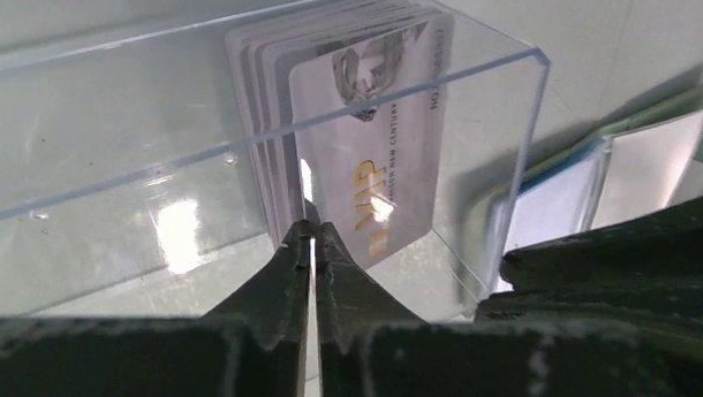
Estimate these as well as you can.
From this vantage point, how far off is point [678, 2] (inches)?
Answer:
approx. 8.9 inches
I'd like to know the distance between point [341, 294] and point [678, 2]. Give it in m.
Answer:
approx. 0.228 metres
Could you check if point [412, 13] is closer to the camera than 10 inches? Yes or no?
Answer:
yes
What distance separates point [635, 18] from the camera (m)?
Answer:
approx. 0.220 metres
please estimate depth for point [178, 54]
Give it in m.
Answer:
approx. 0.136 metres
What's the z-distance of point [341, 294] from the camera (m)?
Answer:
approx. 0.091 metres
